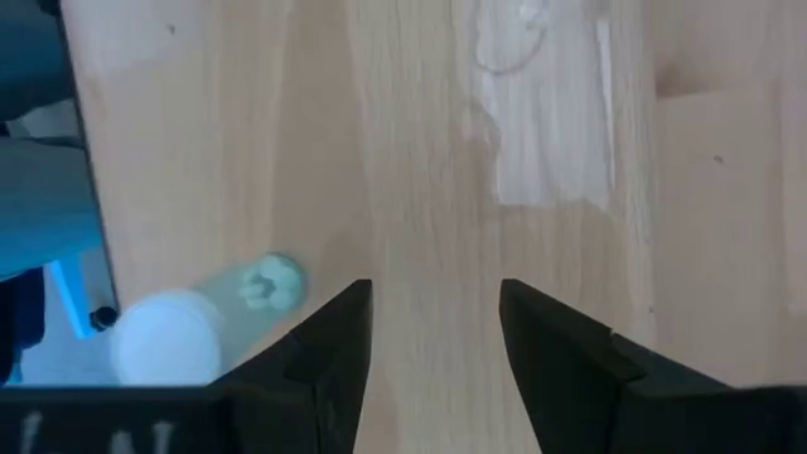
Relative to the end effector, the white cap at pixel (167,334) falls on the left.
